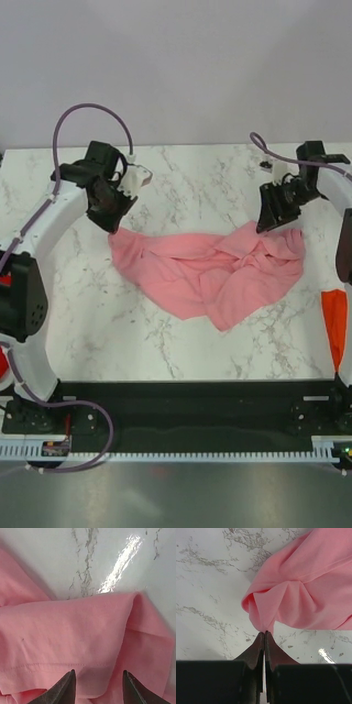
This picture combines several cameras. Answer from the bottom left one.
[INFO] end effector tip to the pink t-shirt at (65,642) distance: 0.038 m
